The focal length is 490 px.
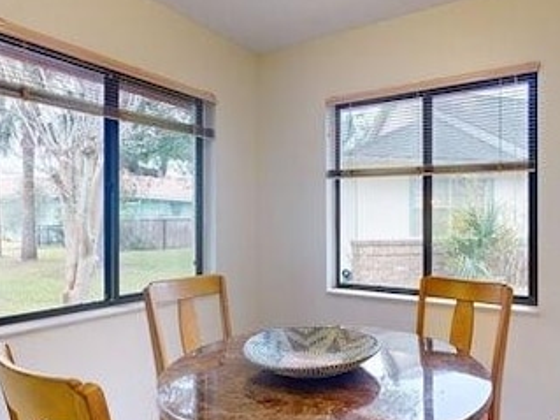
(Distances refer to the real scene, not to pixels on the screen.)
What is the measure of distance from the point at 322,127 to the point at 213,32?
87cm

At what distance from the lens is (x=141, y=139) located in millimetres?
2737

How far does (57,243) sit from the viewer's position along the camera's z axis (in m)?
2.38

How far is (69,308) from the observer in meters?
2.39

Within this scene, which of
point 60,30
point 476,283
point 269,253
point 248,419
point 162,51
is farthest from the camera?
point 269,253

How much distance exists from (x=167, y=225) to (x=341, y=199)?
1066 millimetres

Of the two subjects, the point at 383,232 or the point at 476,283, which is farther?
the point at 383,232

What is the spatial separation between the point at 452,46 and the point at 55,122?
200 cm

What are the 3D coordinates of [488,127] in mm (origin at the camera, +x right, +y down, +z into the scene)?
(1114, -438, 2489)

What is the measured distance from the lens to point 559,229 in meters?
2.20

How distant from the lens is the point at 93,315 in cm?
241

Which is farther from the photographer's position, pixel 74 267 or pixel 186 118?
pixel 186 118

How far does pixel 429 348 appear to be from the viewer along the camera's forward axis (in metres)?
1.66

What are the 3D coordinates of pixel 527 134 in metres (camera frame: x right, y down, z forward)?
(1.26, -0.38, 2.35)

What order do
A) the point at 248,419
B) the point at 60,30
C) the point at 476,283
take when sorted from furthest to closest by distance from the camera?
1. the point at 60,30
2. the point at 476,283
3. the point at 248,419

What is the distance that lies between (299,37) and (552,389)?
8.03ft

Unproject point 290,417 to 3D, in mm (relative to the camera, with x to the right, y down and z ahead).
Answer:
(30, 492, 1154)

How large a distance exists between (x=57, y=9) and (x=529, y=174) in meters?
2.34

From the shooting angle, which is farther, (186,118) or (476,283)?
(186,118)

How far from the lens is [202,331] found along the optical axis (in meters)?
2.98

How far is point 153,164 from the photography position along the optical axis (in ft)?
9.23

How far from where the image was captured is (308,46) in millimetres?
3161

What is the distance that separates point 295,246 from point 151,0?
1626 mm
